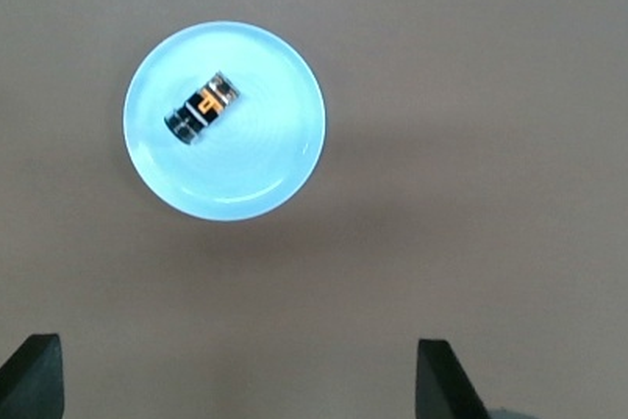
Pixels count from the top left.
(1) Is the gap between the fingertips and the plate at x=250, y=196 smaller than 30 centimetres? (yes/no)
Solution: no
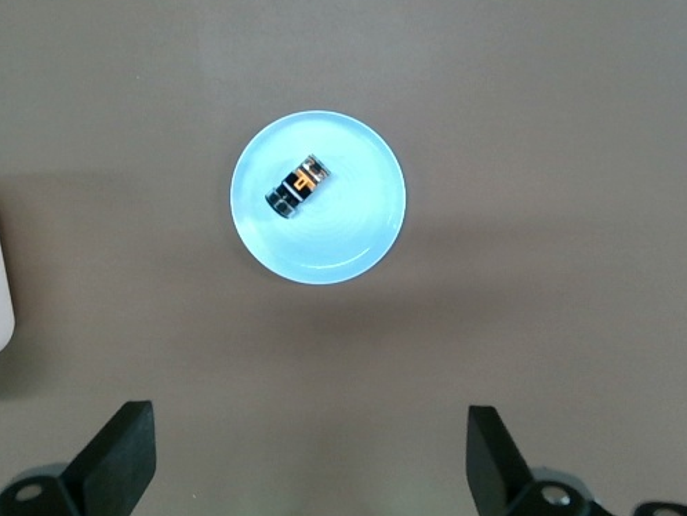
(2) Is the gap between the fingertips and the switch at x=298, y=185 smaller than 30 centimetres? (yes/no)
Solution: no
